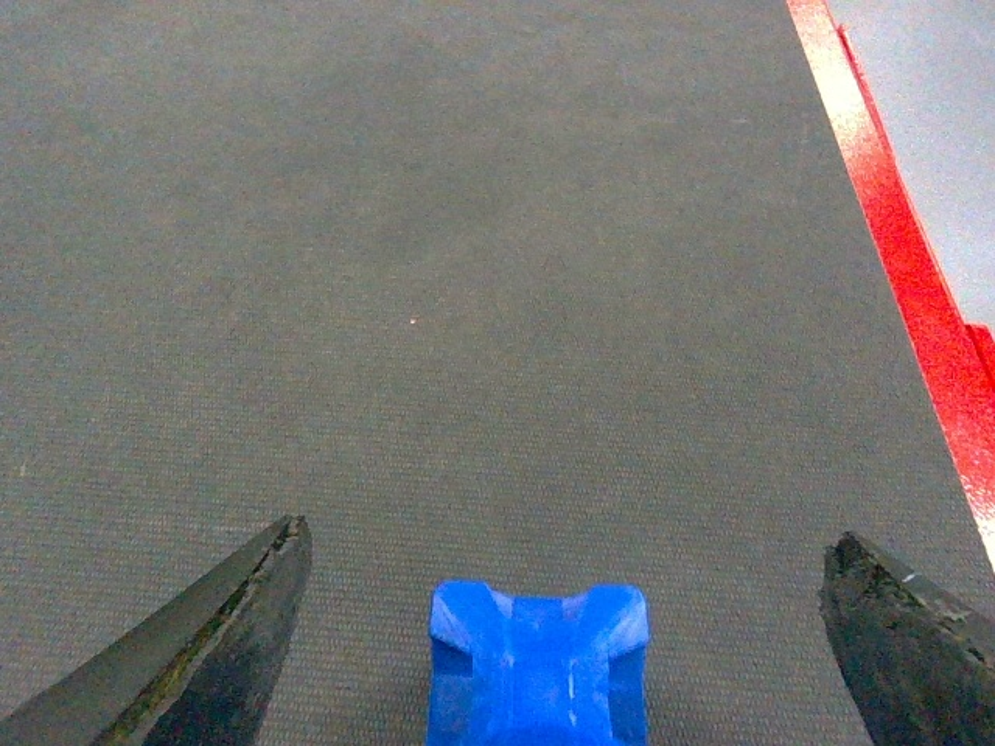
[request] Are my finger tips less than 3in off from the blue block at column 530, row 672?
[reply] yes
